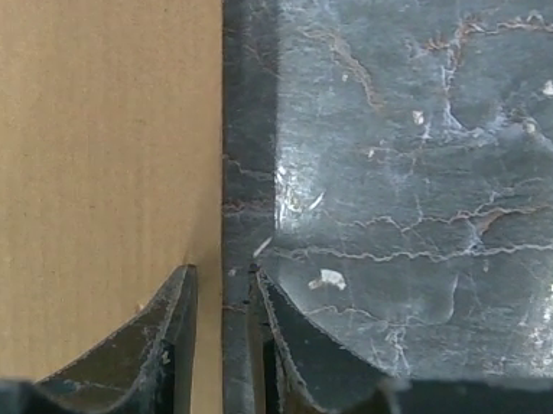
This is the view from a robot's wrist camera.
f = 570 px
The distance between the lens and the spot at column 292, row 159 is 16.8 cm.
The direct distance between the spot at column 429, row 349 and the spot at column 292, row 159 works out to 6.6 cm.
The camera sees the spot at column 358, row 10 at a depth of 15.8 cm.
Weighing the spot at column 422, row 370 against the spot at column 139, row 378 for camera distance, the nearer is the spot at column 139, row 378.
